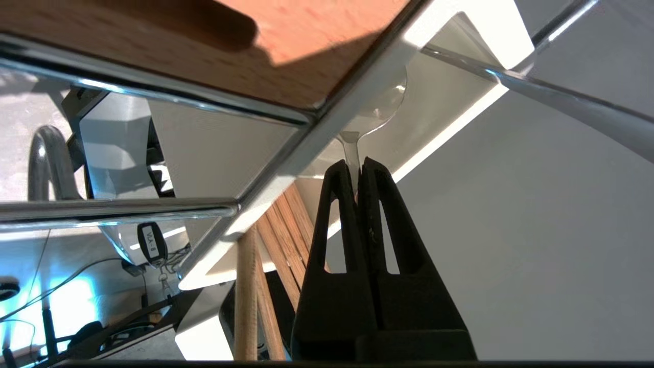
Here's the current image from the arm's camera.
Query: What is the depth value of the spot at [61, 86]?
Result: 70.2 centimeters
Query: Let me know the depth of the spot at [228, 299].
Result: 43.2 centimeters
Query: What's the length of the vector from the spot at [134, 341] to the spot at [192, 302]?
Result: 7.3 centimeters
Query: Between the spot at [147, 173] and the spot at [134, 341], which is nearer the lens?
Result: the spot at [134, 341]
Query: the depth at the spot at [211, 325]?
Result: 40.7 centimeters
